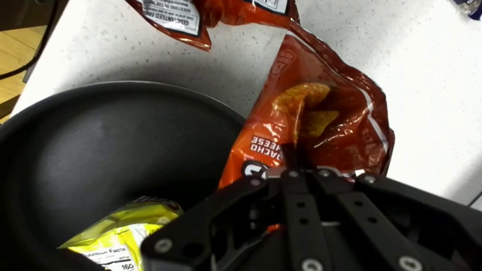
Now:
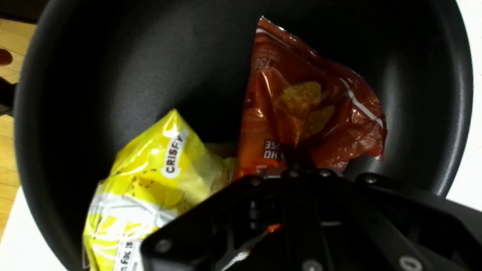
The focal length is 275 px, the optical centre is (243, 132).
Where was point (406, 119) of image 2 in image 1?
hidden
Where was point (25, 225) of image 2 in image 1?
out of view
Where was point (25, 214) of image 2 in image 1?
out of view
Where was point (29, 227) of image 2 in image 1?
out of view
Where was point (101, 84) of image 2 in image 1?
[26, 158]
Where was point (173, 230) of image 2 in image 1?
on the gripper
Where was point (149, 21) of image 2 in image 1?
[66, 119]
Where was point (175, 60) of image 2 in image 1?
[86, 143]
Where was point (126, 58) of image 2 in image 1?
[47, 141]
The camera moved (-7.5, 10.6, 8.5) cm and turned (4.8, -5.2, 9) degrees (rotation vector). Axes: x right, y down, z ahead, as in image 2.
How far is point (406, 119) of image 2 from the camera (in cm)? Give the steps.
In image 1: hidden, so can't triangulate
Estimated depth ~ 23.0 cm
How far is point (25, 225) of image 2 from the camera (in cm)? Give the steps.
In image 1: out of view, so can't triangulate
Estimated depth ~ 20.4 cm
